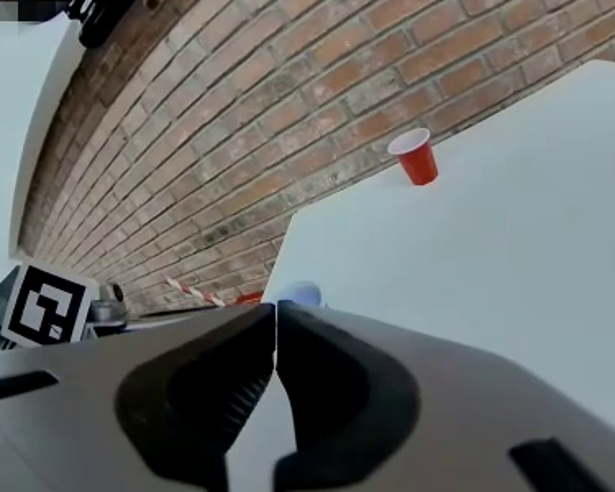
**Checking: how far is point (386, 284) from the small red cup @ (410, 156), in m? No need to be exact. Tell me briefly.**
That's roughly 0.21 m.

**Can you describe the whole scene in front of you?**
A red cup with a pale inside stands on a white table beside a brick wall, and a pale cup is partly hidden behind the black tips of your gripper. On the left there is a black-and-white square marker near some metallic items, with a red-and-white striped strip further back.

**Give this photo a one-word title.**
Cups

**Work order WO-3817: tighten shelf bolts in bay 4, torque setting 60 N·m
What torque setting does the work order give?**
The torque setting is 60 N·m.

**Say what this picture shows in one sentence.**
It shows a view over your gripper of a white table holding a red cup and a pale cup, with a brick wall behind.

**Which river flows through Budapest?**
The Danube

